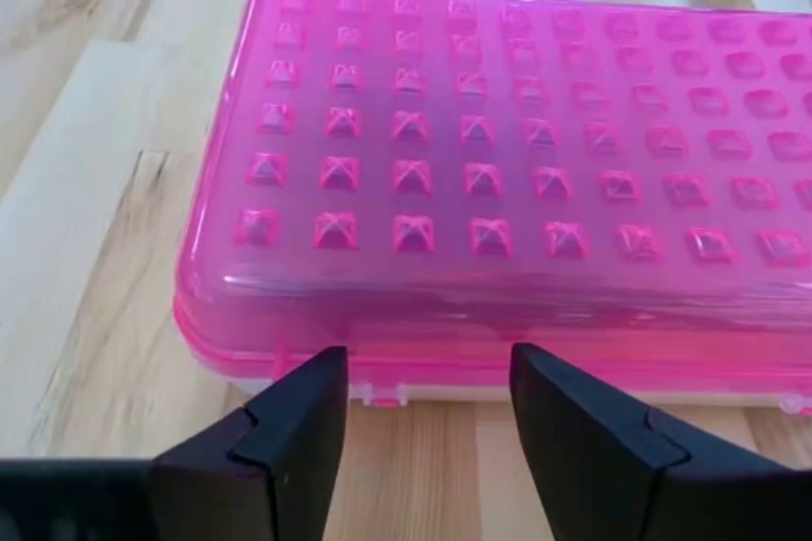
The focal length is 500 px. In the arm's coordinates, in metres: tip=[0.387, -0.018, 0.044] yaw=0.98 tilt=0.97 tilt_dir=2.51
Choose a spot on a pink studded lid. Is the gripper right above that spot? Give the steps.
Pink studded lid: at (566, 176)
Spot straight below the gripper: (431, 376)
Offset right in the picture ≈ 0.031 m
Offset up in the picture ≈ 0.043 m
Picture right, in the arm's axes = (cos(yaw), sin(yaw)) = (cos(0.98), sin(0.98)) = (0.557, 0.830)
Picture up, in the arm's axes = (-sin(yaw), cos(yaw)) = (-0.830, 0.557)
Move = offset right * picture right + offset up * picture up = 0.031 * (0.557, 0.830) + 0.043 * (-0.830, 0.557) = (-0.018, 0.050) m
Goal = tip + move = (0.387, -0.018) + (-0.018, 0.050) = (0.369, 0.032) m
Length of the move = sqrt((-0.018)^2 + 0.050^2) = 0.053 m
Lined up (within 0.02 m)? 0.053 >= 0.02, so no
